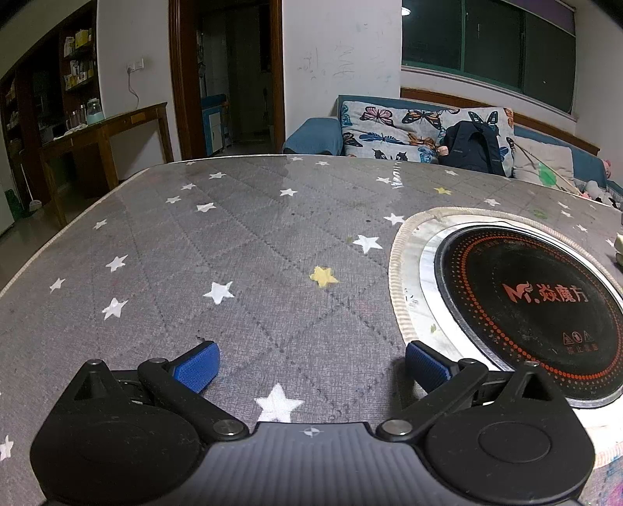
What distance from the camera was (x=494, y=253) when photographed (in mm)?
239

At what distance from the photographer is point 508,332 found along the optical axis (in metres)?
0.16

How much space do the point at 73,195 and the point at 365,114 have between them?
2.68 metres

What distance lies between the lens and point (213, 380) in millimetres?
138

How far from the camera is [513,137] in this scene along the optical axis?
1335 millimetres

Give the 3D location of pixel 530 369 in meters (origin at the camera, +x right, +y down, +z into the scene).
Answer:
(0.077, 0.035, 0.078)

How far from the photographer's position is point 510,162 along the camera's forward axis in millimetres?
1381

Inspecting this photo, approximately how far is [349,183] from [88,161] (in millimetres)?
2675

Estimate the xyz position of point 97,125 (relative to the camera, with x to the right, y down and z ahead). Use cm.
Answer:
(-118.2, -80.5, 109.5)

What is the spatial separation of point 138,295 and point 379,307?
0.17 m

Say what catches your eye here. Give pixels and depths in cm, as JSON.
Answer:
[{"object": "quilted grey table cover", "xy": [241, 249], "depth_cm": 23.4}]

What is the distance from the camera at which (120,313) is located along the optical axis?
173mm

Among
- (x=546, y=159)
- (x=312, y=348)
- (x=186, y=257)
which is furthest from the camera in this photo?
(x=546, y=159)

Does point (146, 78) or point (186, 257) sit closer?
point (186, 257)

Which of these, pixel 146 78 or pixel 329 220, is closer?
pixel 329 220

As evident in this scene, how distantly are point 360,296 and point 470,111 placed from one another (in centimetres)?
172.8

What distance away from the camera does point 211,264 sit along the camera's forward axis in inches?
8.60

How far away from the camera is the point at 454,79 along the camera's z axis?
4.822 ft
